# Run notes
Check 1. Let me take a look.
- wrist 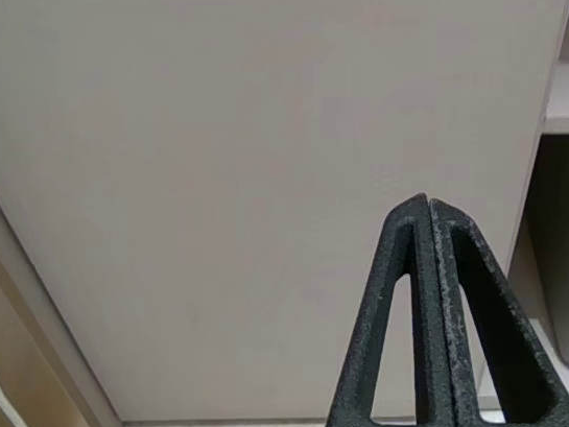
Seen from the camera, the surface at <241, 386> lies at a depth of 75.6 cm.
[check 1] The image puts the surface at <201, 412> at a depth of 80.2 cm.
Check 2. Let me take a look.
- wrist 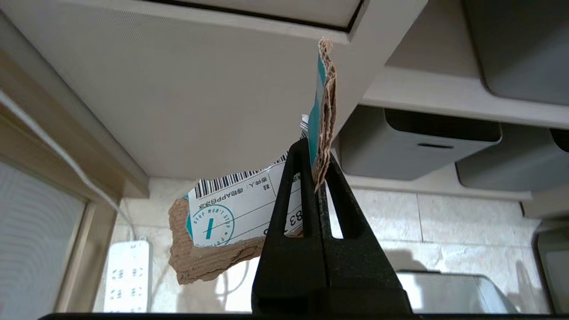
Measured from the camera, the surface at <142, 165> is 69.9 cm away.
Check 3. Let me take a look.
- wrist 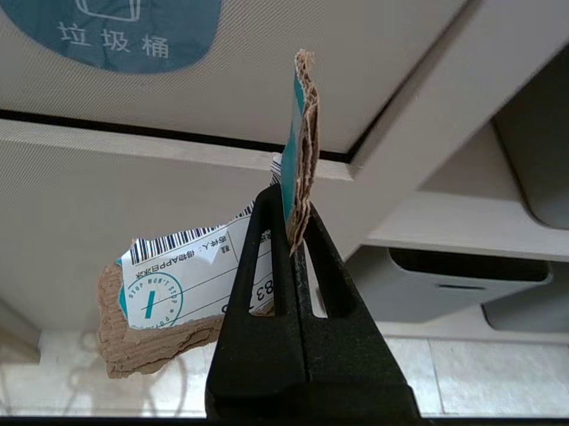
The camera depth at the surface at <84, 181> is 25.9 cm.
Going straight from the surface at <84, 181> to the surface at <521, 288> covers 60.9 cm.
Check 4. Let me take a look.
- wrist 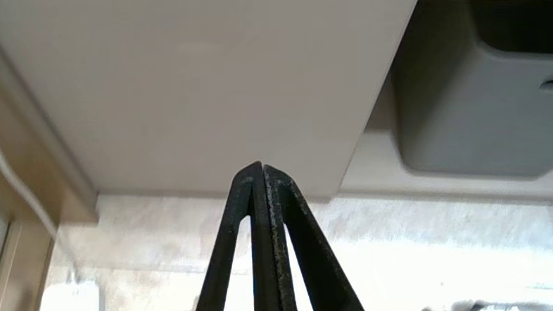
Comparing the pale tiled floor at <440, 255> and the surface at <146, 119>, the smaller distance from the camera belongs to the surface at <146, 119>.
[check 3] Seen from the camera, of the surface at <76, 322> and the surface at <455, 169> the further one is the surface at <76, 322>.
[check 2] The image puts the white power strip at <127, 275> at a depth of 68.6 cm.
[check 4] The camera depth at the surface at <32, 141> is 54.8 cm.
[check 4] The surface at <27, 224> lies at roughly 66.4 cm from the camera.
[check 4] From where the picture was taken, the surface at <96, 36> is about 44.9 cm away.
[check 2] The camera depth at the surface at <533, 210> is 87.7 cm.
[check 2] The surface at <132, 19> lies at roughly 28.6 cm from the camera.
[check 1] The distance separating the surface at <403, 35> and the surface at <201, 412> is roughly 54.0 cm.
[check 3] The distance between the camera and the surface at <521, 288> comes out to 59.6 cm.
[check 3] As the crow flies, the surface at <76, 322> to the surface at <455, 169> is 61.9 cm.
